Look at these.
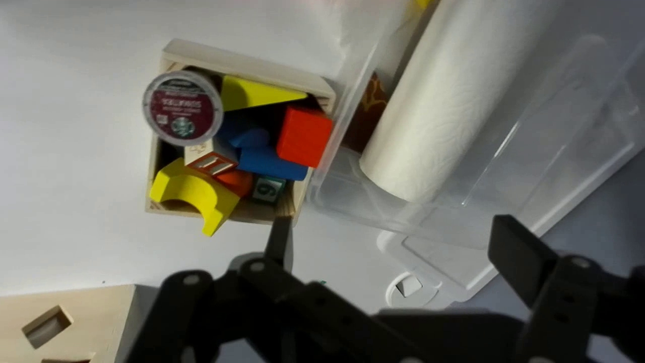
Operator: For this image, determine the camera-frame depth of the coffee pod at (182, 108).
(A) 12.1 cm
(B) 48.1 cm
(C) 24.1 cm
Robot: C
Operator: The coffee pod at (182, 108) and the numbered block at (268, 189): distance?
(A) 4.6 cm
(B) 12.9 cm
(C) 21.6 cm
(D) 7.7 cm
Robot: B
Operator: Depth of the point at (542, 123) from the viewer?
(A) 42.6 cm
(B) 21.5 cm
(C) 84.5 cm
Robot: A
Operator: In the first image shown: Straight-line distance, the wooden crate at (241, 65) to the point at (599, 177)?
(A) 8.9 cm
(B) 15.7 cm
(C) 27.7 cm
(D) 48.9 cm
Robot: D
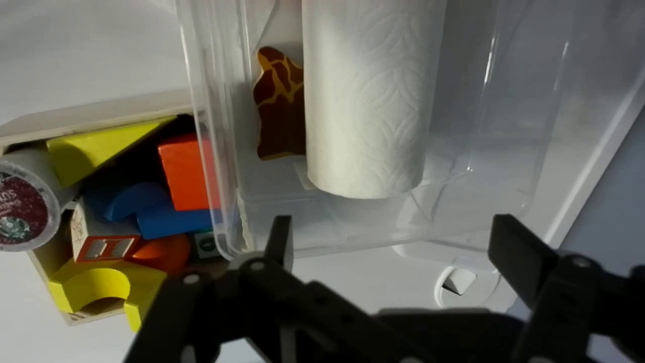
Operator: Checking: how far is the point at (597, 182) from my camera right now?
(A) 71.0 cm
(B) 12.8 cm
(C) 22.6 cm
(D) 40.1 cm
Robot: D
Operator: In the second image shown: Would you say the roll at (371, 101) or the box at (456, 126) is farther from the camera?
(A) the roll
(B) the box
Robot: B
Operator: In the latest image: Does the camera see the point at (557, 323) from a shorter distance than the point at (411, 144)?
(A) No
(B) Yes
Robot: B
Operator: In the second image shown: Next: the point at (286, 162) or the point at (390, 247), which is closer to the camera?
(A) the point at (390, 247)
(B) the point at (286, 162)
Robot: B
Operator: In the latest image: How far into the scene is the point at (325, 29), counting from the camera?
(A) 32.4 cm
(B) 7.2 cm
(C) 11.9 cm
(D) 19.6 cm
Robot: D
